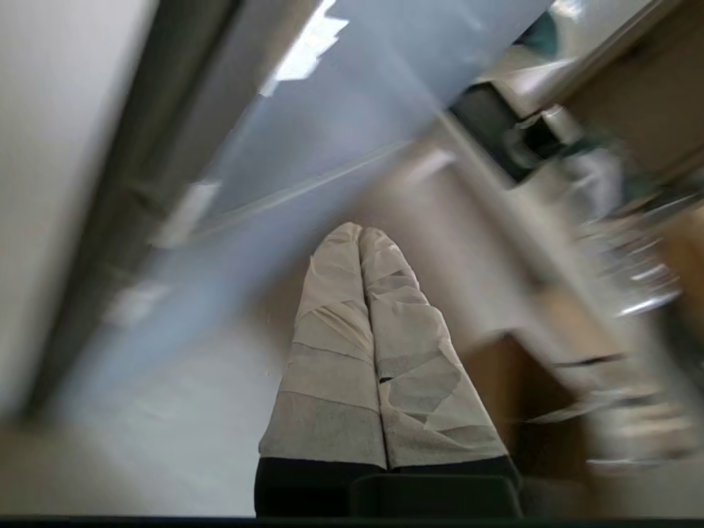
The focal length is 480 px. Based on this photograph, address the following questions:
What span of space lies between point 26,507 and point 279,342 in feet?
2.466

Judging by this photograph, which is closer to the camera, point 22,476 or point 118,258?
point 118,258

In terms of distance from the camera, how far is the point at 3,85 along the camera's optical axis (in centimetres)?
27.0

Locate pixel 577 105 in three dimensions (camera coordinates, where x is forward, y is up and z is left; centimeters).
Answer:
(240.0, 76.5, -107.0)

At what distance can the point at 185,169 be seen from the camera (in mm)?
393

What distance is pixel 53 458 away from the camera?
3.141 feet

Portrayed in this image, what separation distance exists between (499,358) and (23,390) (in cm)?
127.7

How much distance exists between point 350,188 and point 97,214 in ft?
1.663

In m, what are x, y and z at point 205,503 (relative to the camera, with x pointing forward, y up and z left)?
(1.113, -0.573, 0.355)

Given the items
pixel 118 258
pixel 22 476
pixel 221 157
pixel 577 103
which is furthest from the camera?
pixel 577 103

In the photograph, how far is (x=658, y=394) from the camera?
0.969 meters

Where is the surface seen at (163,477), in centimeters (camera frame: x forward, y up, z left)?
(108.1, -49.9, 44.6)

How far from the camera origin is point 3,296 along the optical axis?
0.475 meters

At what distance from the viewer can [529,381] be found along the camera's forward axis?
5.457 feet

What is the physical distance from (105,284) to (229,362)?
866 millimetres

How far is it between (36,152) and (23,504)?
2.916 feet

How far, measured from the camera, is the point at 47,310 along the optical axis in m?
0.575

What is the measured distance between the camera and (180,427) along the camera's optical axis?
116.3 centimetres

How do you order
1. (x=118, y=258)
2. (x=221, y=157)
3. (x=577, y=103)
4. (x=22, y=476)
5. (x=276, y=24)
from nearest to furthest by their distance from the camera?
(x=276, y=24)
(x=221, y=157)
(x=118, y=258)
(x=22, y=476)
(x=577, y=103)

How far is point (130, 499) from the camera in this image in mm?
1014

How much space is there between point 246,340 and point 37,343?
77.0 cm

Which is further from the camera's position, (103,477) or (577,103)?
(577,103)
